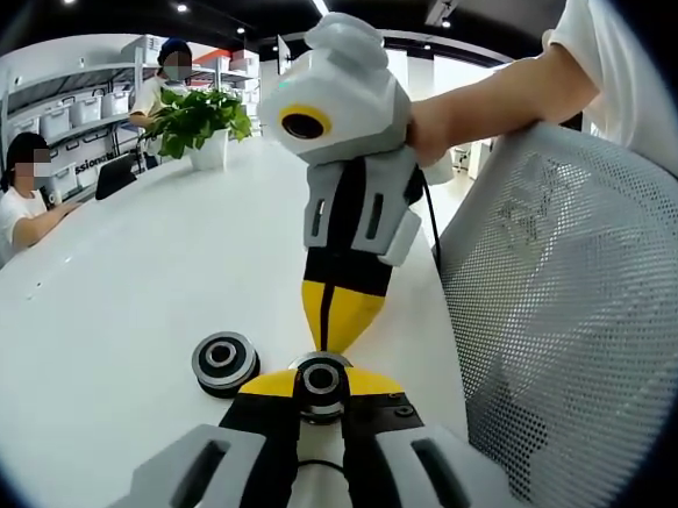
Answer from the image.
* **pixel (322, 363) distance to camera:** 12.9 cm
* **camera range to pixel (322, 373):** 12.4 cm
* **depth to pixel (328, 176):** 15.2 cm
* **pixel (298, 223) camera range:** 32.6 cm
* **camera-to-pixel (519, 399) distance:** 10.2 cm
